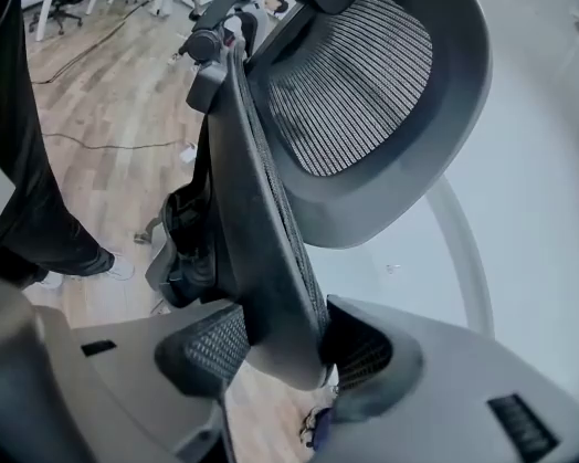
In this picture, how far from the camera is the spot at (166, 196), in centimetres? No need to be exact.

It's 92 centimetres away.

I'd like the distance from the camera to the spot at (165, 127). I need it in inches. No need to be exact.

I'd estimate 40 inches.

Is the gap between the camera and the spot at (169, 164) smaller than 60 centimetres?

nope

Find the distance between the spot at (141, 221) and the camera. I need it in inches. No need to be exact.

The spot at (141, 221) sits about 30 inches away.

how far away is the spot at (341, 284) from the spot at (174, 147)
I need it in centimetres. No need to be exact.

Estimated: 167 centimetres.

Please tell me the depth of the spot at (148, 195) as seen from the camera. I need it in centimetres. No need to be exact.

About 83 centimetres from the camera.

